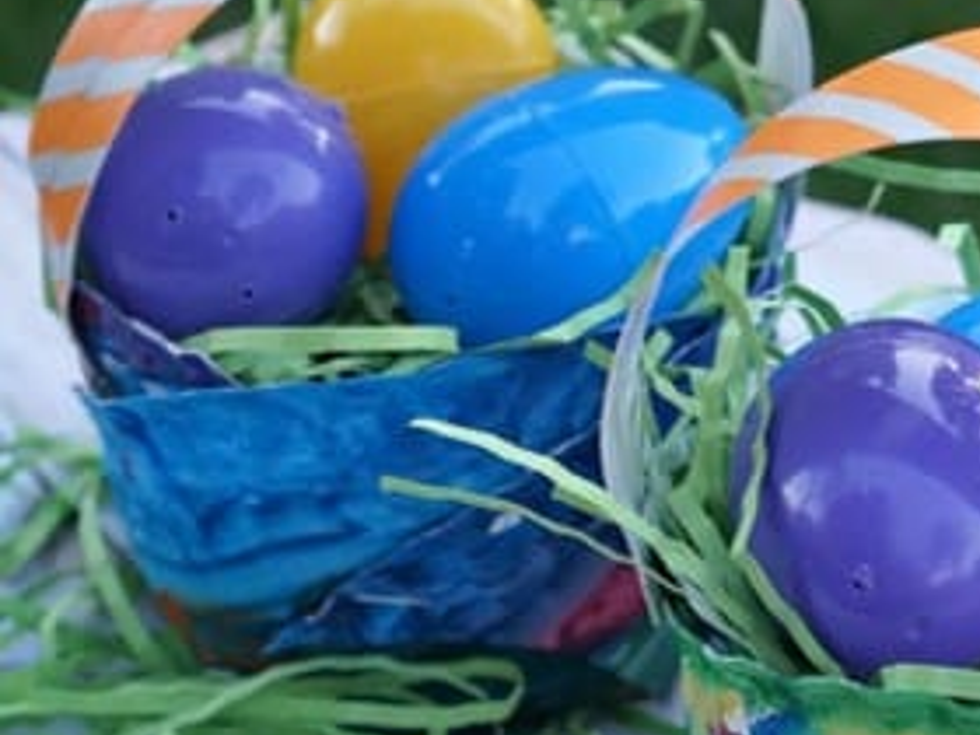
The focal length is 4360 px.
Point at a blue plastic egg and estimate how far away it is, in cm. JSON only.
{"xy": [558, 201], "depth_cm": 77.1}
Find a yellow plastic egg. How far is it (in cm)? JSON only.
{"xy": [418, 47], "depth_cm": 83.7}
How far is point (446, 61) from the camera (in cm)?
83.6
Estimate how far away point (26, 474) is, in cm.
89.4
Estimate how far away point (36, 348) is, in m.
0.942
